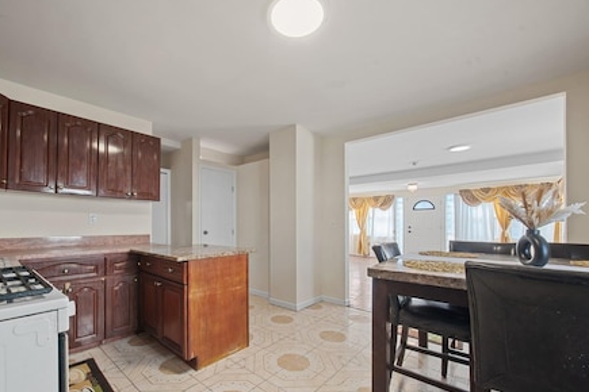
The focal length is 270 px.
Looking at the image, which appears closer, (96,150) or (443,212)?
(96,150)

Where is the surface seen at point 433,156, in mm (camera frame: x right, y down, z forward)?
(2433, -633, 5298)

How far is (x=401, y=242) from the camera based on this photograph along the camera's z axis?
8.43 metres

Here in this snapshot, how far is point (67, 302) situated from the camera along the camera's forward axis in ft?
2.50

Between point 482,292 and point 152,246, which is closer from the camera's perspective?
point 482,292

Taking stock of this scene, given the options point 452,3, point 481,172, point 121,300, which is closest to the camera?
point 452,3

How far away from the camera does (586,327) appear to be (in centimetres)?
87

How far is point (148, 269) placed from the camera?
7.26ft

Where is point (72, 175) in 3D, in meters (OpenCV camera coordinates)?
(-2.09, -0.18, 2.32)

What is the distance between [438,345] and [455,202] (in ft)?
20.4

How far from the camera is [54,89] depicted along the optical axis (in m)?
2.42

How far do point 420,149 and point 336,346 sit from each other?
3.65 meters

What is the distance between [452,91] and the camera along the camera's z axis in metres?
2.87

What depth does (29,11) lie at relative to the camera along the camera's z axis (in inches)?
62.6

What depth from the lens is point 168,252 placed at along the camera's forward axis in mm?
2140

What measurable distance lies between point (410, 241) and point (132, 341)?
306 inches

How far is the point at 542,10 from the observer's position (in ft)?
6.33

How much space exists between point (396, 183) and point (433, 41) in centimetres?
528

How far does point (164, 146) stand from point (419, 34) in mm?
3484

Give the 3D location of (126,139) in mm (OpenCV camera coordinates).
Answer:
(-1795, -560, 2723)

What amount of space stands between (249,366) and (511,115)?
12.9ft

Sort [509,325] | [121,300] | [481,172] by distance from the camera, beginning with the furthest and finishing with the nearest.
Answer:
[481,172]
[121,300]
[509,325]
